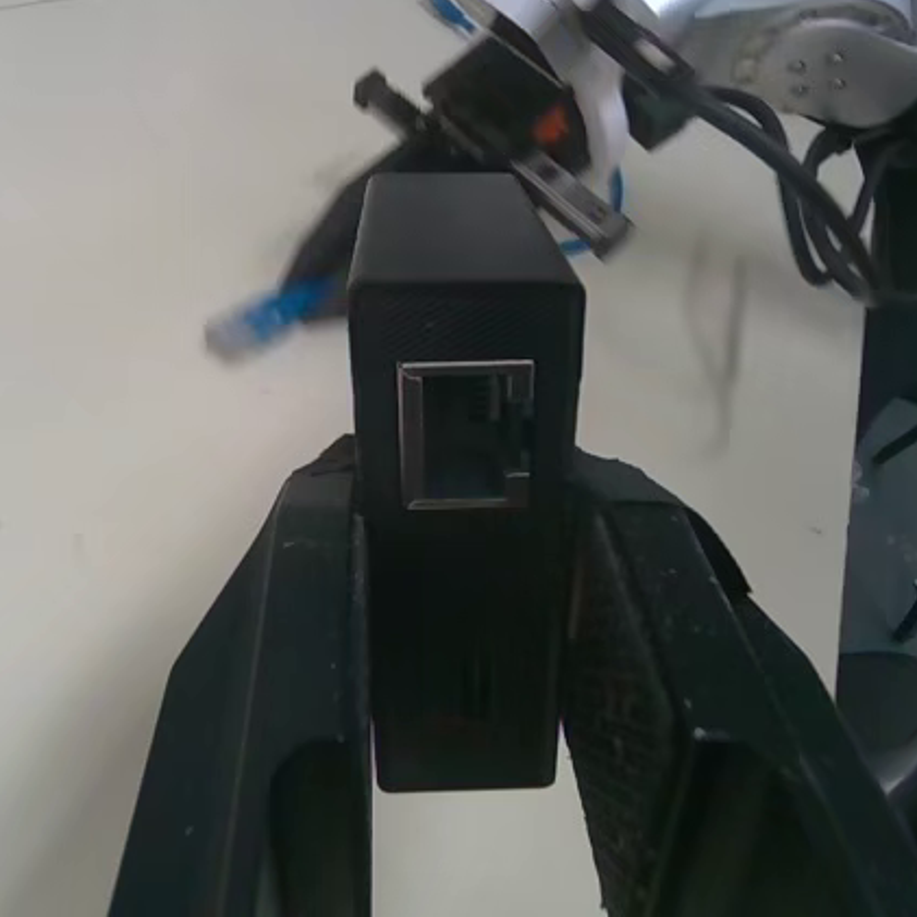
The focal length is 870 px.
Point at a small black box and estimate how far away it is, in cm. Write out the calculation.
Location: (465, 297)
Edges: (360, 482), (567, 482)
Apparent span = 567 - 360 = 207 px
Physical span ≈ 1.9 cm
Depth = focal length × physical span / apparent span = 870 × 1.9 / 207 = 8.0 cm
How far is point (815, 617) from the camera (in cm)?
23.9
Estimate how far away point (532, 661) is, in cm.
8.3
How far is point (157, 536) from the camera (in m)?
0.19
